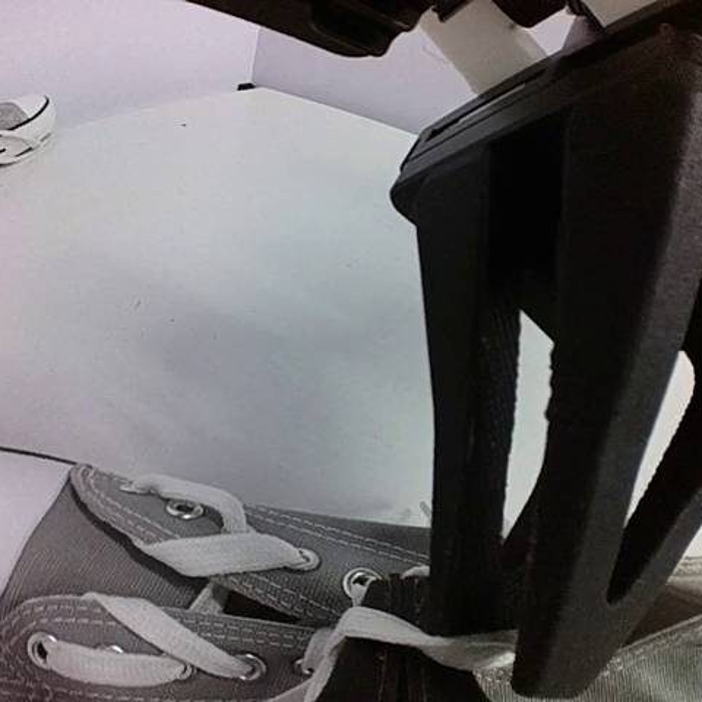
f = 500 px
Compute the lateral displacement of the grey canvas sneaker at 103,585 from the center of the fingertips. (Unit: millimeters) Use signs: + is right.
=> -73
